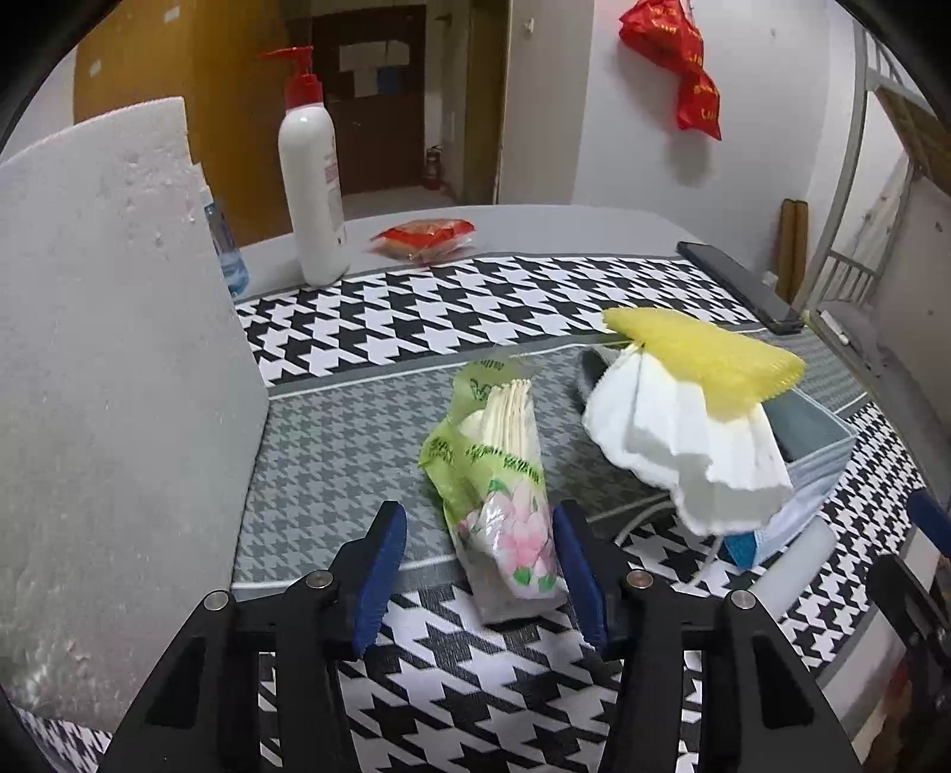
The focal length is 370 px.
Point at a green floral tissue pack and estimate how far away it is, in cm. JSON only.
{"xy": [500, 488], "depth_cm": 10.3}
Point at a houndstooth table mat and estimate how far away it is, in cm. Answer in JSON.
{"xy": [416, 310], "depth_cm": 23.6}
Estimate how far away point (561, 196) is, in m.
1.18
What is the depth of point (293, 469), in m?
0.15
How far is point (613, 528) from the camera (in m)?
0.14
